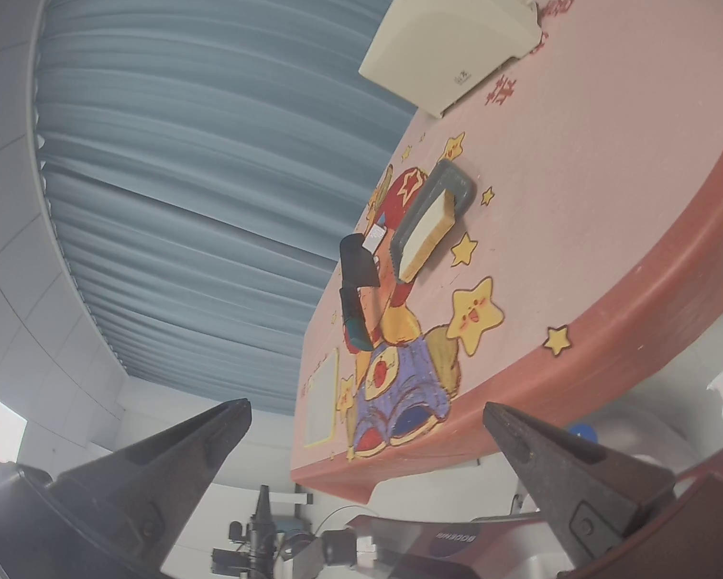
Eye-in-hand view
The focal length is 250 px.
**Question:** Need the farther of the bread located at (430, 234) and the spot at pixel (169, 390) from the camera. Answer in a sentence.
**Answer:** It would be the spot at pixel (169, 390).

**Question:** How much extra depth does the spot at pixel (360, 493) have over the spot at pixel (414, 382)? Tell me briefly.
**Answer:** Approximately 38.7 centimetres.

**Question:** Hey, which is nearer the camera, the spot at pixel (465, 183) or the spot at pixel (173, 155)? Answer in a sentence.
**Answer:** The spot at pixel (465, 183) is closer.

